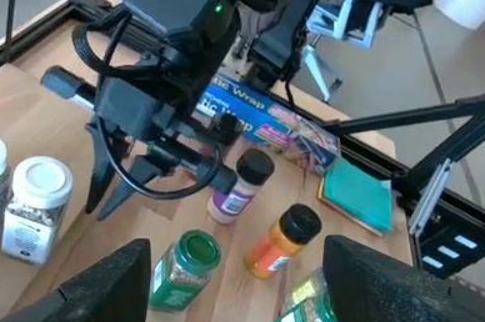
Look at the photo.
Suppose a robot labels objects in order along a horizontal pass, and the white-capped seasoning jar at <41, 174> gets a later label than the green-lidded jar at <191, 256>. Did it start at the left or right?
right
Measuring in pixels up from the bottom edge of the photo, is the white-capped seasoning jar at <41, 174> at a lesser height than the green-lidded jar at <191, 256>?
no
Horizontally in the camera view, the space between the green-lidded jar at <191, 256> and the white-capped seasoning jar at <41, 174> lies on which side of the green-lidded jar at <191, 256>, left or right?
left
When handing tools across in bottom-to-top image order, which of the green-lidded jar at <191, 256> or the white-capped seasoning jar at <41, 174> passes over last?
the white-capped seasoning jar
